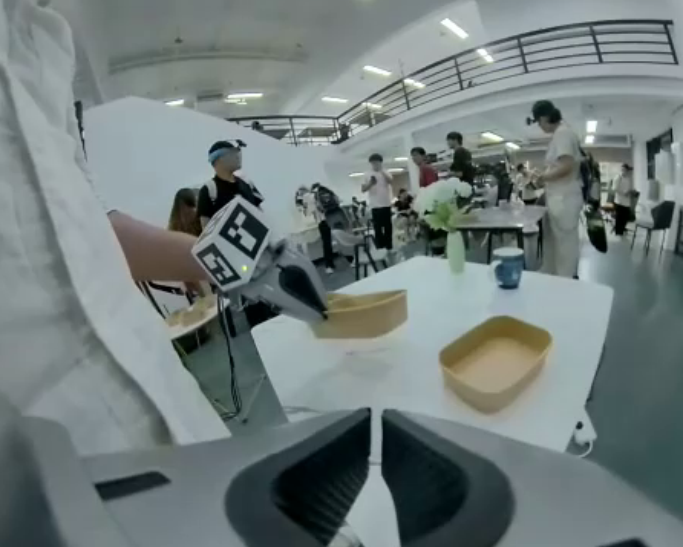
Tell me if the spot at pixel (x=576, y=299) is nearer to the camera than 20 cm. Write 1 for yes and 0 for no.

0

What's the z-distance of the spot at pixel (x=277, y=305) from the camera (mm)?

307

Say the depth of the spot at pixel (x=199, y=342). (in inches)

97.6

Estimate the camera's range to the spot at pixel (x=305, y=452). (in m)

0.061

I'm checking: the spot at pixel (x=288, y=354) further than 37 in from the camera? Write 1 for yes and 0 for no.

0

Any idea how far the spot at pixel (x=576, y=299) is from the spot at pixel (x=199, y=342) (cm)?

312.7

